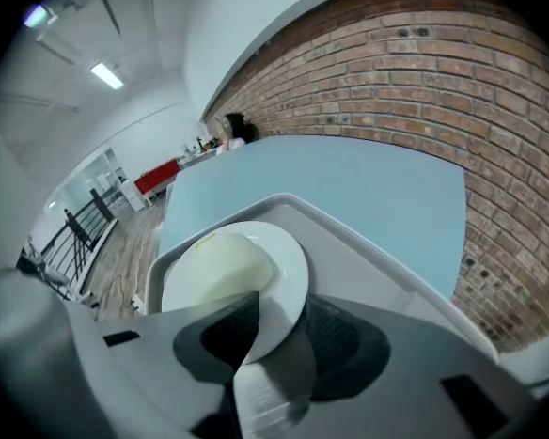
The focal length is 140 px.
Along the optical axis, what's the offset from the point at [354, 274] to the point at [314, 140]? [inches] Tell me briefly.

About 21.4 inches further away.

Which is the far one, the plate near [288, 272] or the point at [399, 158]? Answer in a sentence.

The more distant is the point at [399, 158].

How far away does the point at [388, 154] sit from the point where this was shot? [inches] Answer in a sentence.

It's roughly 14.0 inches from the lens.

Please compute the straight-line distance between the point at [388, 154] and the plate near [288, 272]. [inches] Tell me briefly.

About 19.5 inches apart.

